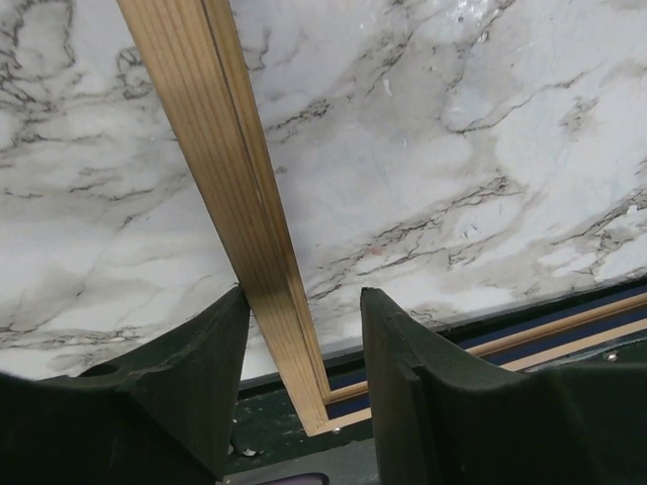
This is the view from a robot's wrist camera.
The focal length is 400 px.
> how far away is pixel column 416, row 135 from the camera in this shot
(in m) Roughly is fine.
0.16 m
> Need the camera-distance difference: pixel column 559, row 314 minus pixel column 402, row 371. (in m) Roughly is fine.
0.19 m
> Pick the nearer of pixel column 85, row 77 and pixel column 328, row 200.
pixel column 85, row 77
> what is distance of pixel column 238, row 332 to the camera
(in m) Roughly is fine.
0.12 m
> How far does pixel column 8, row 226 lie from the point of view of this shot? (in m) Roughly is fine.
0.15 m
> how far apart pixel column 402, row 371 and pixel column 8, row 226
(in m) Roughly is fine.
0.16 m
